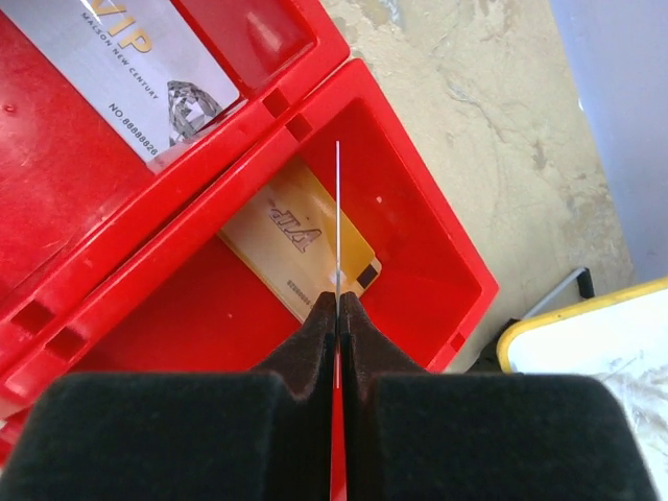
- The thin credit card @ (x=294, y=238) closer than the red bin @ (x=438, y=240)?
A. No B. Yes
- A
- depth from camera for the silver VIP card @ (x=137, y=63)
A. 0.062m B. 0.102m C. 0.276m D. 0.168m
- D
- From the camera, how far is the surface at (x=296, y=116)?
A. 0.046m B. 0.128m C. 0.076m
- B
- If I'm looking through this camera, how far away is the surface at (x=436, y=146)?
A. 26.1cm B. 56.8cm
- A
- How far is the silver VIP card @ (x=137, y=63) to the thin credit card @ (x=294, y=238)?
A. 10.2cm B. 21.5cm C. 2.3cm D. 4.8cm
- A
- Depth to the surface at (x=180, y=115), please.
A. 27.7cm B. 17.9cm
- B
